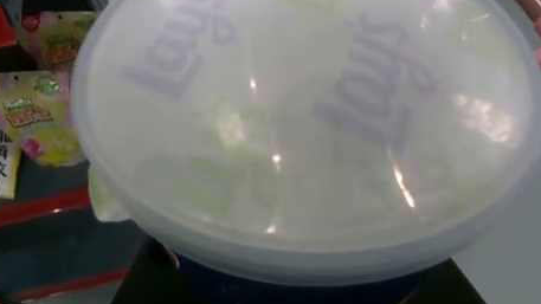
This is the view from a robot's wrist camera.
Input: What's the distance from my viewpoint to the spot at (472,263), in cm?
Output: 126.1 centimeters from the camera.
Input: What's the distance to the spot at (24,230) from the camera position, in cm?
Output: 107.7 centimeters.
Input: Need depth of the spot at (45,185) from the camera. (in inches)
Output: Approximately 29.0 inches.
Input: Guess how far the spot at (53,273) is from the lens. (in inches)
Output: Around 41.2 inches.
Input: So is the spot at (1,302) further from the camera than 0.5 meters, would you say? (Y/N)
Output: Y
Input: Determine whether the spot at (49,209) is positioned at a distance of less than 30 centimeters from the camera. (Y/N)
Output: N
